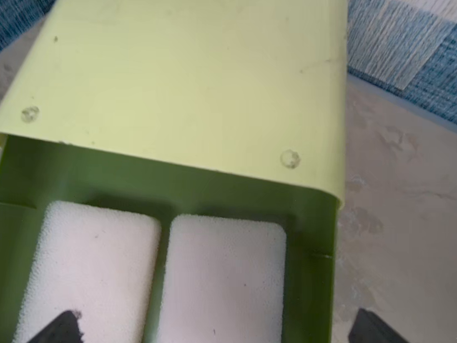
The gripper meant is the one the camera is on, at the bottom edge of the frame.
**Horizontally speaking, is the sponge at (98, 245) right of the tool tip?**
No

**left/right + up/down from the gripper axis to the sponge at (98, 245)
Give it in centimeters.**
7.6 cm to the left, 2.9 cm down

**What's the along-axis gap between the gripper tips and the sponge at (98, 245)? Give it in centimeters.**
7.7 cm

